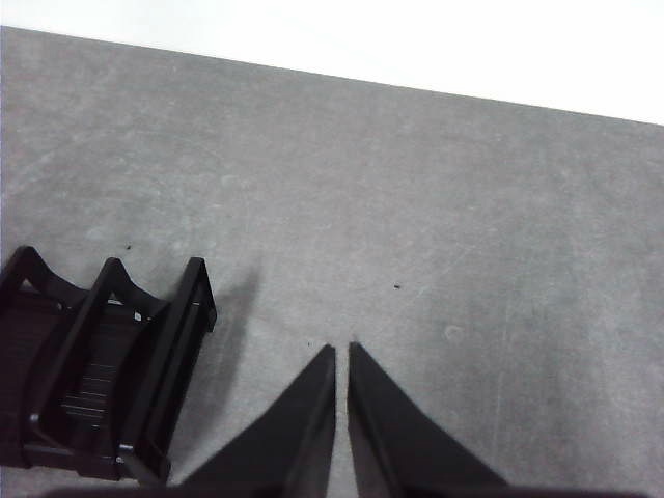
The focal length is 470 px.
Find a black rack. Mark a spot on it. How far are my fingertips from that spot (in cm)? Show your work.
Where the fingertips would meet: at (344, 359), depth: about 12.3 cm
Black rack: at (98, 360), depth: about 31.4 cm
Forward = object depth - fingertip depth = 31.4 - 12.3 = 19.1 cm
Right of the fingertips: about -16.3 cm
Down from the fingertips: about 4.6 cm
Total distance = sqrt(forward^2 + right^2 + down^2) = sqrt(19.1^2 + (-16.3)^2 + 4.6^2) = 25.5 cm
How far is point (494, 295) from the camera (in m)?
0.398
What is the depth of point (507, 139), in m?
0.531
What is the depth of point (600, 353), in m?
0.374
